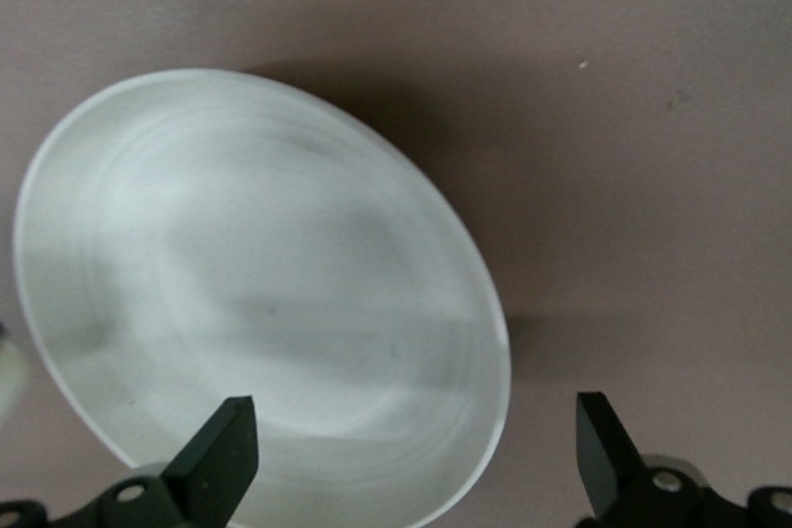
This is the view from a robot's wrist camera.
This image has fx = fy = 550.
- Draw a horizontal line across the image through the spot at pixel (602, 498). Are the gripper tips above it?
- yes
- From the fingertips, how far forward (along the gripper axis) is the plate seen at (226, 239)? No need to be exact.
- around 5 centimeters
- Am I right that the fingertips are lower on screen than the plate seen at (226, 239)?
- yes
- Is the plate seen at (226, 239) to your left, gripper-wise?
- yes
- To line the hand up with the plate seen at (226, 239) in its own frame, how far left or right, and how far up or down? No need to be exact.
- left 8 centimeters, then up 4 centimeters
